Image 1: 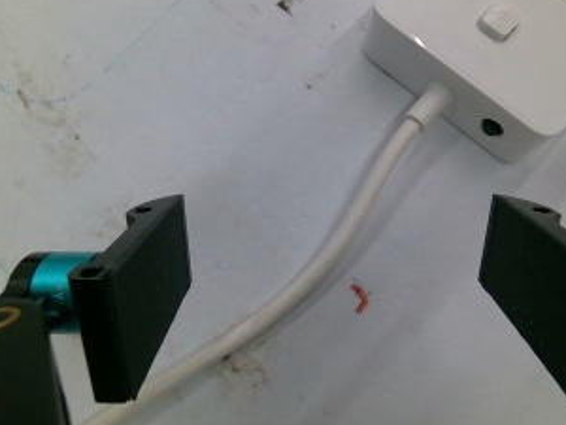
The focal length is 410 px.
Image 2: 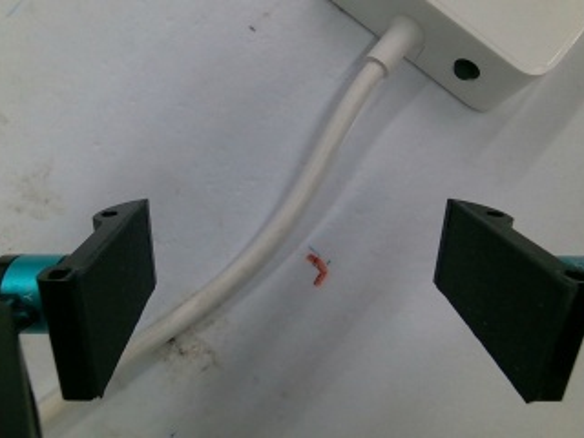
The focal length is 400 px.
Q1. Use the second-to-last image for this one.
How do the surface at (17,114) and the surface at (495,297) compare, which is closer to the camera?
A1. surface at (495,297)

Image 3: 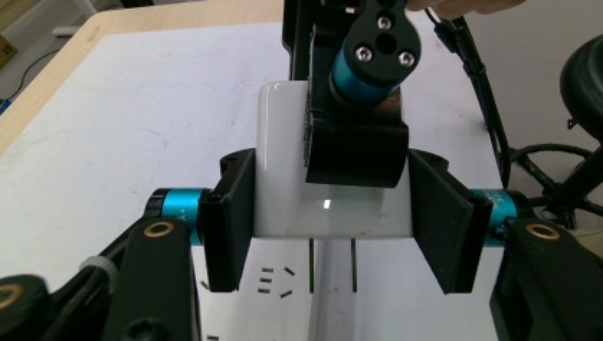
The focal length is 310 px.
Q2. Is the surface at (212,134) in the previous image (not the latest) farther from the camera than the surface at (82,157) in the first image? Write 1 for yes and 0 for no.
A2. 0

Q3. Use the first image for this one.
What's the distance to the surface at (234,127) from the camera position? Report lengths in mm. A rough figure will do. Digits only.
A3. 180

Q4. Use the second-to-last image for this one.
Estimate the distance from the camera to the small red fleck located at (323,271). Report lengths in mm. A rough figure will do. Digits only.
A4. 143

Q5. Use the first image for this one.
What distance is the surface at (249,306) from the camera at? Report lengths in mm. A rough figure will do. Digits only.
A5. 164

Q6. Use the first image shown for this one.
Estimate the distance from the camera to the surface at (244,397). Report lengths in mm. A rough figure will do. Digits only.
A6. 157

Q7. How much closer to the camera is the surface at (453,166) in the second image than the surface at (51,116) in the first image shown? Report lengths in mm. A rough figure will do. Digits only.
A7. 37

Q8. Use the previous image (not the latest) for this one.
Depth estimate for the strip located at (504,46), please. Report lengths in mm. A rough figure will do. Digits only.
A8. 125

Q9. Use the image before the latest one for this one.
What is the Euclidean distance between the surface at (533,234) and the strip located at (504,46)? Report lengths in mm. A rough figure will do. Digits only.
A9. 67

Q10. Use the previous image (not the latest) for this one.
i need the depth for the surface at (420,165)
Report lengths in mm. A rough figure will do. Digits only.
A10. 149

